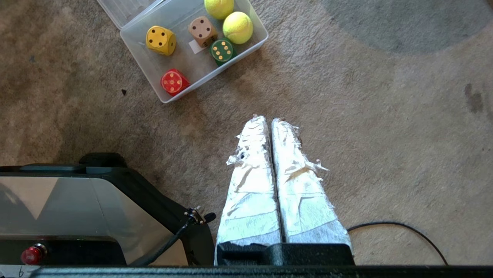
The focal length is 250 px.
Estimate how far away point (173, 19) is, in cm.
58.4
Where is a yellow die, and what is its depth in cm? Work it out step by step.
Pixel: (160, 38)
Edge pixels: (156, 52), (165, 28)
Span in pixels = √((165 - 156)² + (52 - 28)²) = 26 px
Physical span ≈ 5.4 cm
Depth = focal length × physical span / span in pixels = 250 × 5.4 / 26 = 51.9 cm
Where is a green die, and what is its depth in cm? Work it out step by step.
Pixel: (223, 52)
Edge pixels: (216, 40), (228, 60)
Span in pixels = √((228 - 216)² + (60 - 40)²) = 23 px
Physical span ≈ 5.1 cm
Depth = focal length × physical span / span in pixels = 250 × 5.1 / 23 = 55.4 cm
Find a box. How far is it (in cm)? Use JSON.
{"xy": [136, 14], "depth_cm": 58.8}
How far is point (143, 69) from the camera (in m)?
0.53
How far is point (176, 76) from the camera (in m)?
0.55
